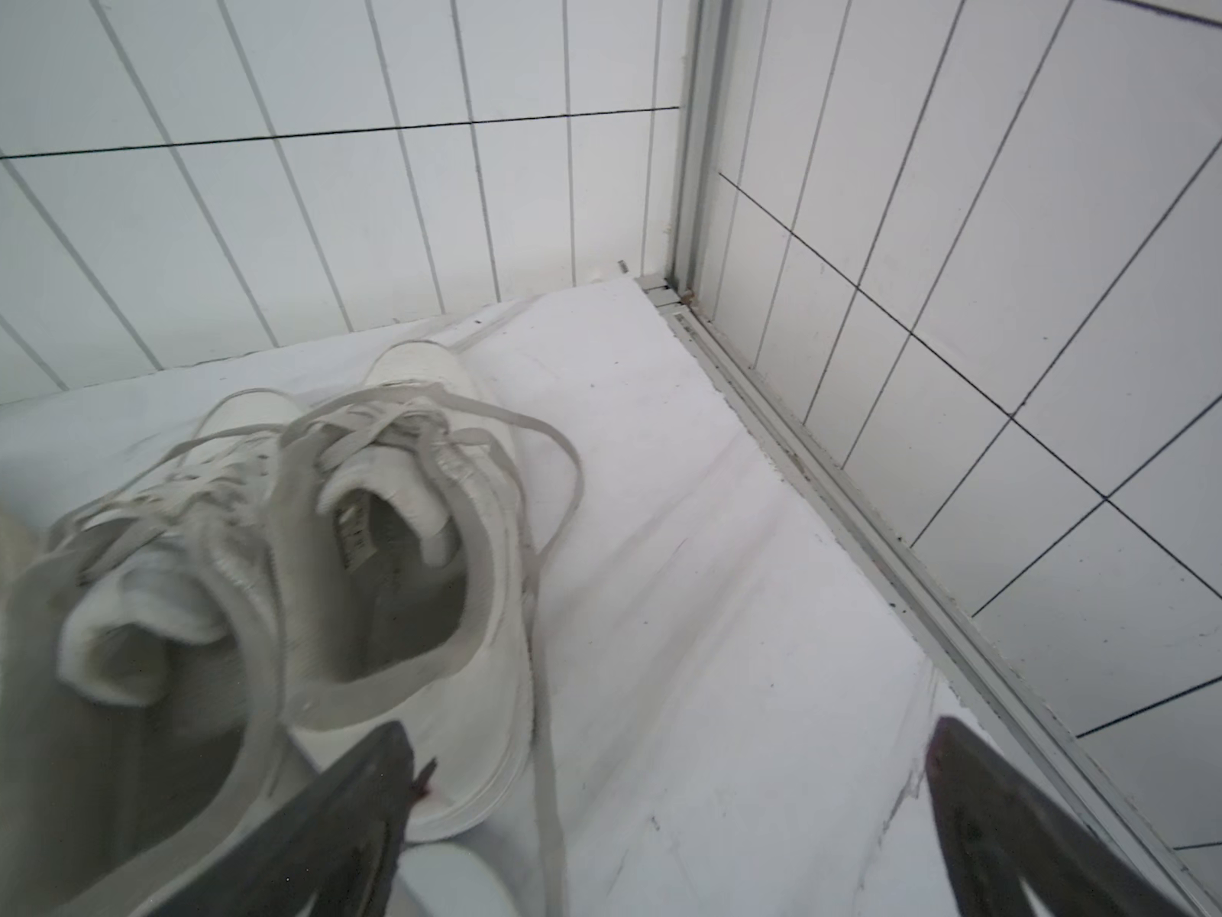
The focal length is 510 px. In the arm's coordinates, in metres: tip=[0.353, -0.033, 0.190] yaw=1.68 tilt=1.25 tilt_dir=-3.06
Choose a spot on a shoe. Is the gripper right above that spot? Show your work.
Shoe: at (408, 444)
Where the gripper would land: (631, 894)
Error right in the image ~ -0.106 m
Error up in the image ~ 0.123 m
Image right, in the arm's axes = (cos(yaw), sin(yaw)) = (cos(1.68), sin(1.68)) = (-0.109, 0.994)
Image up, in the arm's axes = (-sin(yaw), cos(yaw)) = (-0.994, -0.109)
Move = error right * image right + error up * image up = -0.106 * (-0.109, 0.994) + 0.123 * (-0.994, -0.109) = (-0.111, -0.119) m
New position = tip + move = (0.353, -0.033) + (-0.111, -0.119) = (0.242, -0.152) m
Distance to move = sqrt((-0.111)**2 + (-0.119)**2) = 0.163 m
Lined up (within 0.02 m)? 0.163 >= 0.02, so no
